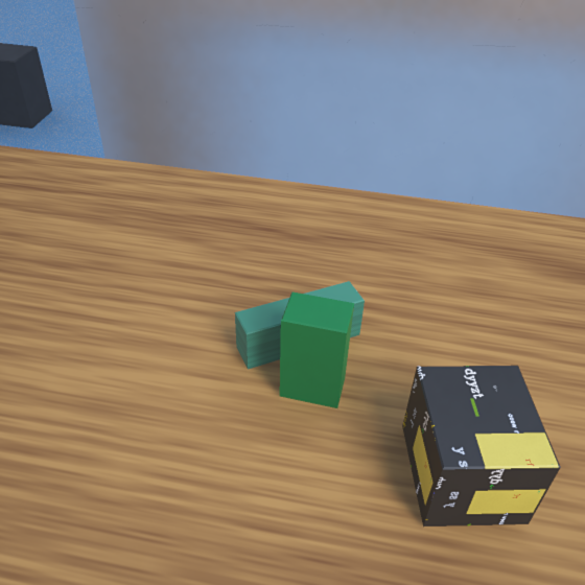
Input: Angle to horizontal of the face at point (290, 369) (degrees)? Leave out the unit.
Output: 90
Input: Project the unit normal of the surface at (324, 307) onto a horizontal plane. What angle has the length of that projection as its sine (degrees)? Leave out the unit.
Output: 0
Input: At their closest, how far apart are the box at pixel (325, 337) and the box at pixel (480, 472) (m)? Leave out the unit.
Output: 0.040
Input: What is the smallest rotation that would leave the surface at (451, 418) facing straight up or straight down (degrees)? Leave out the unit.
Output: 0
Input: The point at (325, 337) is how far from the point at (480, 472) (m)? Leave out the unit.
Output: 0.105
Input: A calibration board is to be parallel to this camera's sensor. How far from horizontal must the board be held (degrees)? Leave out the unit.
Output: 49
